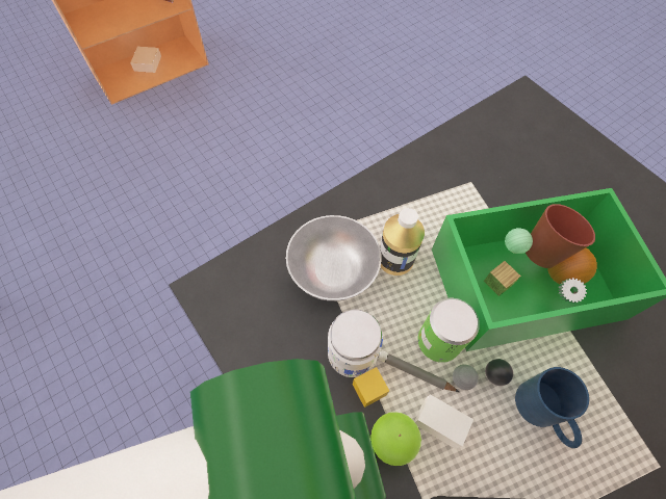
[request] Give the depth of the bottle located at (401,242) relative to the camera. A rough figure will do.
[reply] 0.73 meters, roughly.
[request] Camera-to-block located at (370,387) range? A rough figure will do.
[reply] Around 0.69 meters.
[request] Which sits in front relative to the camera, the surface at (551,256) or the surface at (596,148)?
[reply] The surface at (551,256), it seems.
[request] Is the ball located at (498,372) less than 0.55 meters out from the lens?
[reply] no
[request] Give me the depth of the surface at (267,81). A rough figure will do.
[reply] Roughly 2.28 meters from the viewpoint.
